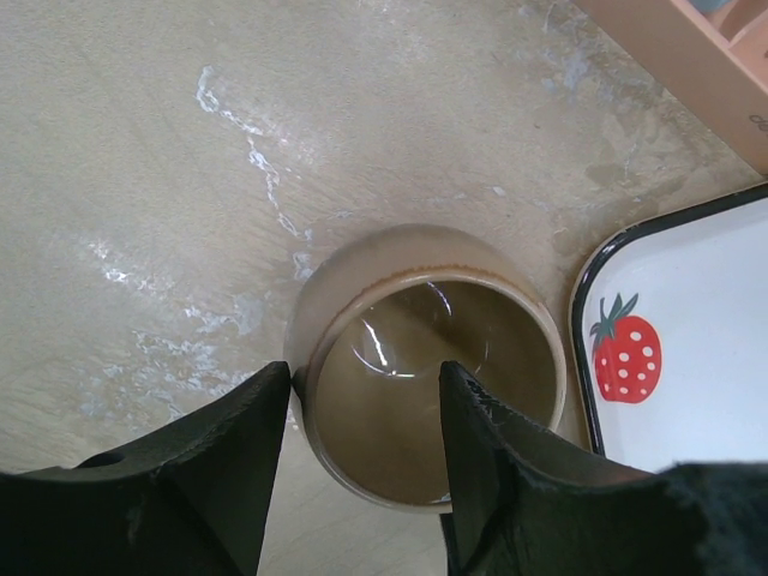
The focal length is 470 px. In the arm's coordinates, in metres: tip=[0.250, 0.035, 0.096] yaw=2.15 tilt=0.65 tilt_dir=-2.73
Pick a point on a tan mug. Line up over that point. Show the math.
Tan mug: pixel (414, 297)
Where the gripper would land: (352, 322)
Offset right in the picture ≈ 0.027 m
Offset up in the picture ≈ 0.011 m
Picture right, in the arm's axes = (cos(yaw), sin(yaw)) = (cos(2.15), sin(2.15)) = (-0.547, 0.837)
Picture up, in the arm's axes = (-sin(yaw), cos(yaw)) = (-0.837, -0.547)
Move = offset right × picture right + offset up × picture up = 0.027 × (-0.547, 0.837) + 0.011 × (-0.837, -0.547) = (-0.024, 0.017) m
New position = tip + move = (0.250, 0.035) + (-0.024, 0.017) = (0.226, 0.052) m
Length of the move = √((-0.024)² + 0.017²) = 0.029 m
Lined up to begin with (within 0.02 m)? 0.029 ≥ 0.02, so no
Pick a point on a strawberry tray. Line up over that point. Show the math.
Strawberry tray: pixel (670, 303)
Where the gripper would land: (352, 322)
Offset right in the picture ≈ 0.168 m
Offset up in the picture ≈ 0.001 m
Picture right, in the arm's axes = (cos(yaw), sin(yaw)) = (cos(2.15), sin(2.15)) = (-0.547, 0.837)
Picture up, in the arm's axes = (-sin(yaw), cos(yaw)) = (-0.837, -0.547)
Move = offset right × picture right + offset up × picture up = 0.168 × (-0.547, 0.837) + 0.001 × (-0.837, -0.547) = (-0.093, 0.140) m
New position = tip + move = (0.250, 0.035) + (-0.093, 0.140) = (0.157, 0.175) m
Length of the move = √((-0.093)² + 0.140²) = 0.168 m
Lined up to begin with (within 0.02 m)? 0.168 ≥ 0.02, so no
